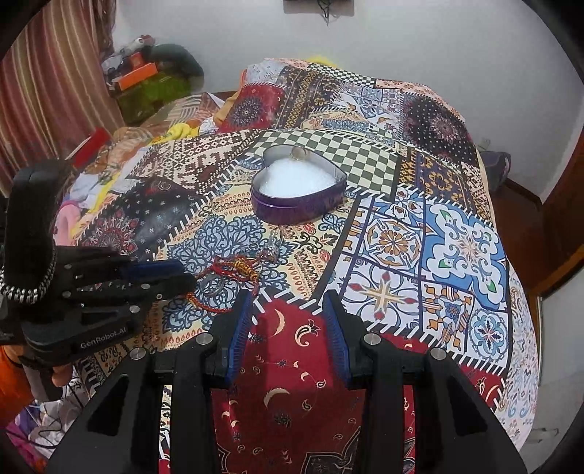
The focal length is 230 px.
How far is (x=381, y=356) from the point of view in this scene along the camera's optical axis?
0.066 m

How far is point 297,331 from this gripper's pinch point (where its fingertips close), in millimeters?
28

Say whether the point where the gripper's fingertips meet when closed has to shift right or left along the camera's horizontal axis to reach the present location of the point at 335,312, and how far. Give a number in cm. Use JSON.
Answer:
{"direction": "right", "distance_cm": 2.2}

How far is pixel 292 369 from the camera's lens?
0.385 feet

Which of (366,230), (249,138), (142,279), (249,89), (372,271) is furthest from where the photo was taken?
(249,89)

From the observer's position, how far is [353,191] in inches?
10.14

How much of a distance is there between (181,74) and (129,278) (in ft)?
5.872

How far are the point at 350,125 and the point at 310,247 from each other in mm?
356

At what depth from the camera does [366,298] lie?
0.545 feet

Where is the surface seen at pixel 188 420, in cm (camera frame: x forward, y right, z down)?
(4.2, -2.6, 4.8)

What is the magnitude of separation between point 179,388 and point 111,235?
26.2 centimetres

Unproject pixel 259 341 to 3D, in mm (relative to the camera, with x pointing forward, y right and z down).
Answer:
(135, -16, 65)

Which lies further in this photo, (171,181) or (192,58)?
(192,58)

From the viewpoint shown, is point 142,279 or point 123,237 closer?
point 142,279

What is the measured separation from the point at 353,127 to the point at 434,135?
273 mm

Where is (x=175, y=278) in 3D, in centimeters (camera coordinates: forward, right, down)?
(16.3, -8.7, 3.0)

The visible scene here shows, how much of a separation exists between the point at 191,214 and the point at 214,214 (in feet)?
0.120

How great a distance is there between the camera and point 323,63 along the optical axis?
105.7 cm

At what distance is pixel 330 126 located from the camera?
16.91 inches

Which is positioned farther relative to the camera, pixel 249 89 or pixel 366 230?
pixel 249 89

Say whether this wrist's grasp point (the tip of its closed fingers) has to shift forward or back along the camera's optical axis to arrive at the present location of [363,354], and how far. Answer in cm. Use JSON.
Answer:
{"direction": "back", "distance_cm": 5.8}

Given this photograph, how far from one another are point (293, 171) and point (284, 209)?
57 mm

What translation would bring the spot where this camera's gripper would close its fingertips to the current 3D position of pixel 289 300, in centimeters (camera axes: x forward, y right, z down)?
(3.2, 0.2, 0.7)

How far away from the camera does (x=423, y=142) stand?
471mm

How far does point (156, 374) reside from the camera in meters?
0.062

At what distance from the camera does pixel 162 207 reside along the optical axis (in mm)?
245

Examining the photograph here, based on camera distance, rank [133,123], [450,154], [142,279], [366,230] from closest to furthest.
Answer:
[142,279] → [366,230] → [450,154] → [133,123]
